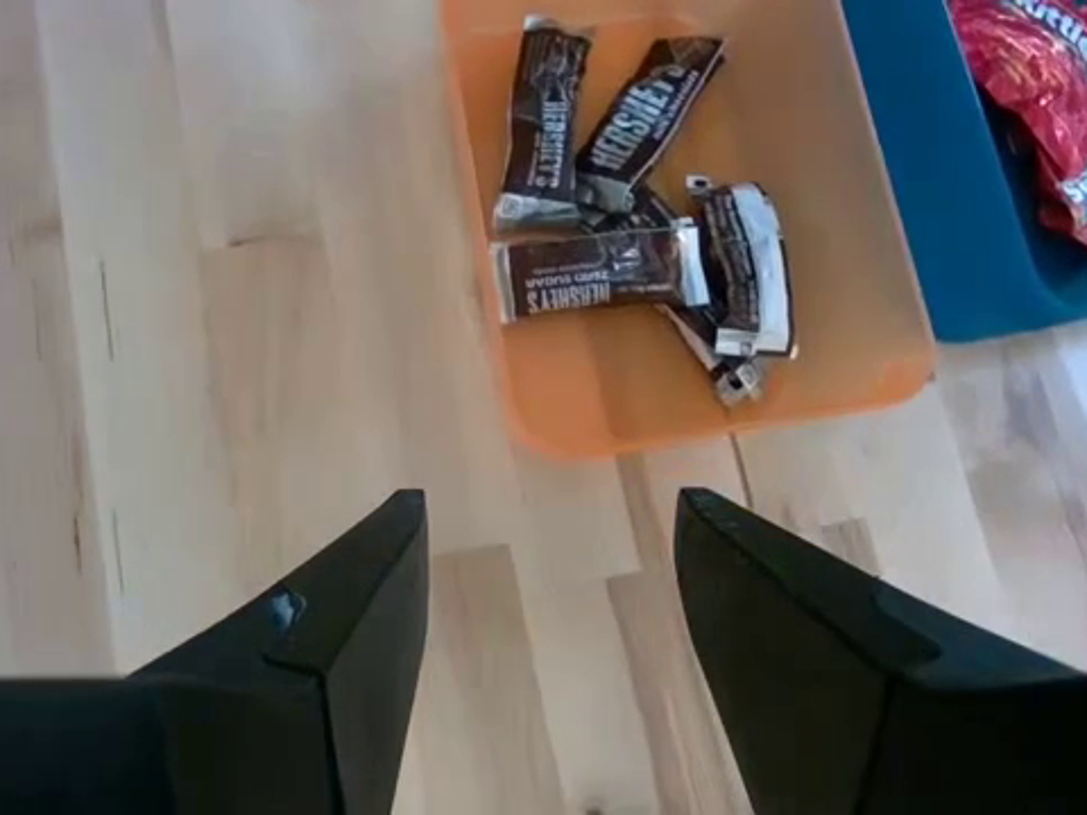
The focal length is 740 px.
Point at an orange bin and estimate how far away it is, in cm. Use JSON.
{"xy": [608, 392], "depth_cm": 26.8}
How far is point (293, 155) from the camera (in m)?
0.272
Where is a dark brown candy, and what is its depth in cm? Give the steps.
Location: (628, 268)
Opposite edges: (498, 286), (700, 261)
Size in pixels = sqrt((700 - 498)^2 + (286 - 261)^2) = 204 px
True size ≈ 7.1 cm
Distance from the camera = focal length * true size / size in pixels = 740 * 7.1 / 204 = 25.8 cm
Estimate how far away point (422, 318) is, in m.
0.266
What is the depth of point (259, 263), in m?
0.263
